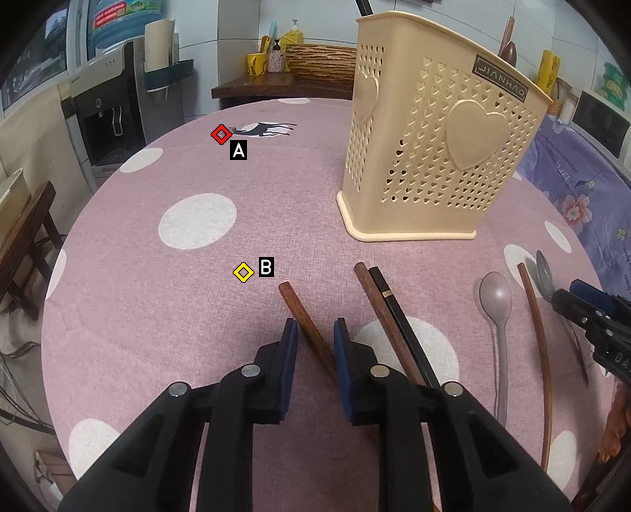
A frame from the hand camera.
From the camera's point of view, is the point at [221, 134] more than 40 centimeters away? No.
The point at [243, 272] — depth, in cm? About 15.1 centimeters.
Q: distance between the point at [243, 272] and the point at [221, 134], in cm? About 25.5 centimeters.
